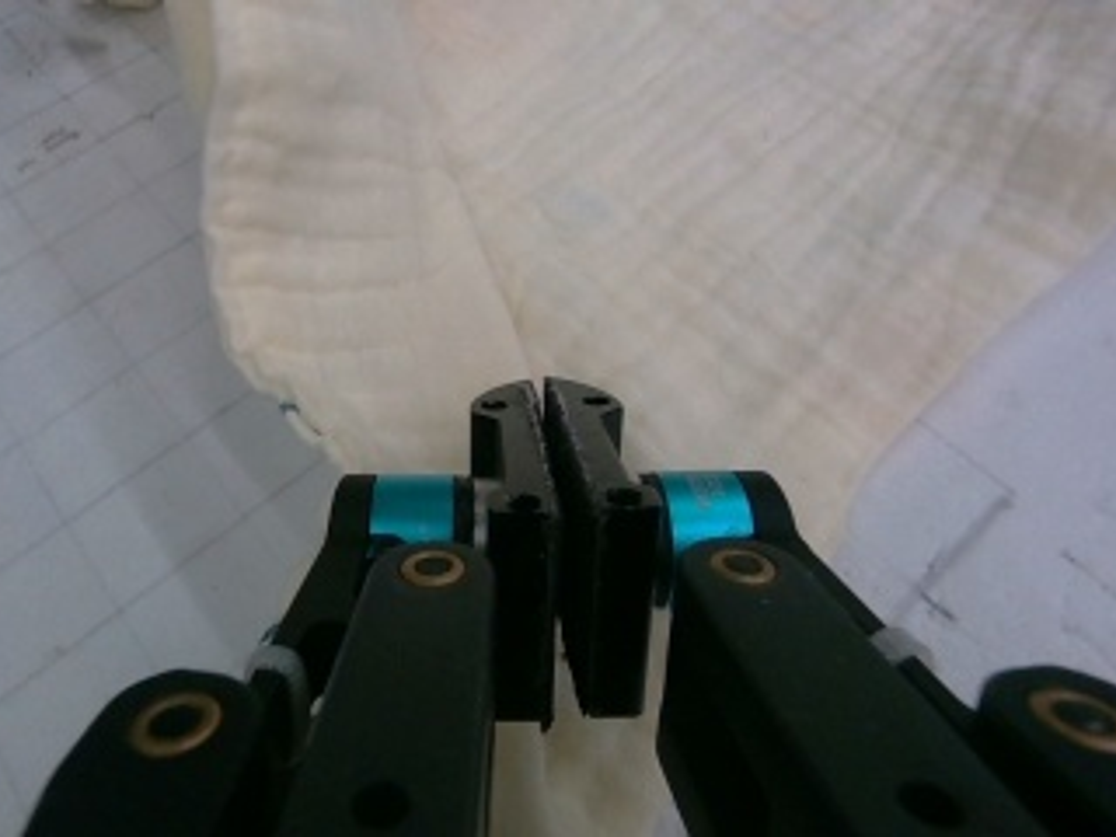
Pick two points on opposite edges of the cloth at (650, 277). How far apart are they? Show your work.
Real span ≈ 15.1 cm
Edges: (214, 277), (1058, 277)
Span in pixels = 1058 - 214 = 844 px
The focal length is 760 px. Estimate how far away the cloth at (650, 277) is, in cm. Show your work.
Distance = focal length · real span / span in pixels = 760 · 15.1 / 844 = 13.6 cm
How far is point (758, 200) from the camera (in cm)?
14.7
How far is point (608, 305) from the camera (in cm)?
13.8
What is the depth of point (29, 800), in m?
0.106
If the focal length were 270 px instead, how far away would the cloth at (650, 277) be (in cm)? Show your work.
Distance = focal length · real span / span in pixels = 270 · 15.1 / 844 = 4.8 cm
